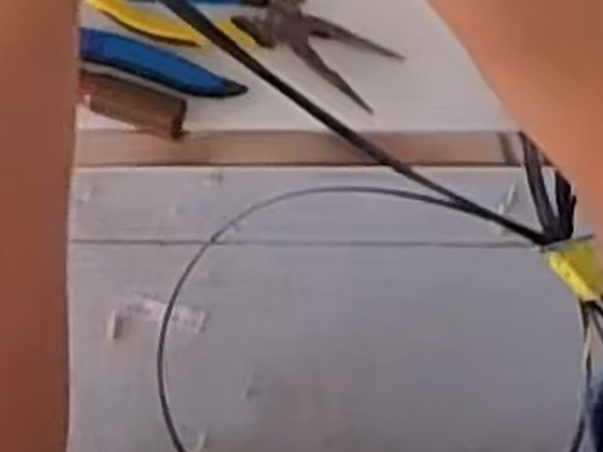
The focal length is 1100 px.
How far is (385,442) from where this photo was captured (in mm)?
782

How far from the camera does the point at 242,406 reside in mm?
775

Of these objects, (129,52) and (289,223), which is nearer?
(129,52)

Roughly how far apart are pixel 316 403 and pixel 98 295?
171 millimetres

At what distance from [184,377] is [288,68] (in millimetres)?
283

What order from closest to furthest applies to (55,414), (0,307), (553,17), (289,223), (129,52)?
1. (553,17)
2. (0,307)
3. (55,414)
4. (129,52)
5. (289,223)

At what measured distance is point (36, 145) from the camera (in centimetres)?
28.6

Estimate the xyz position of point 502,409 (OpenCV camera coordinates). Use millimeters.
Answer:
(143, 130, 775)

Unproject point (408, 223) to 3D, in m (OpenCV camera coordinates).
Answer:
(0.076, -0.002, 0.776)

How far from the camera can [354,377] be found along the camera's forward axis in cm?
78.2

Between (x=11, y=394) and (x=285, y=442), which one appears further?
(x=285, y=442)

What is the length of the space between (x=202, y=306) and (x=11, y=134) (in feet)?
1.637

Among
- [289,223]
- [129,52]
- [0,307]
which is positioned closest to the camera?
[0,307]

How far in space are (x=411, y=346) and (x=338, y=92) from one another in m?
0.267

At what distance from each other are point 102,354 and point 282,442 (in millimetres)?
139

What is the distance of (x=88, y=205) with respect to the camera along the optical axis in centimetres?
77.3

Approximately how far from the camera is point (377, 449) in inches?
30.74

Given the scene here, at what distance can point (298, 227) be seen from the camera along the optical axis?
0.774 m

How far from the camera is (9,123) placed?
27.5cm

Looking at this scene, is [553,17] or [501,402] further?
[501,402]

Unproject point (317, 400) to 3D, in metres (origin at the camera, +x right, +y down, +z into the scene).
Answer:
(0.012, 0.124, 0.780)

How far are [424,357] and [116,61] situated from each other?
33.6 centimetres

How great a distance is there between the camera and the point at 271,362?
0.779 meters
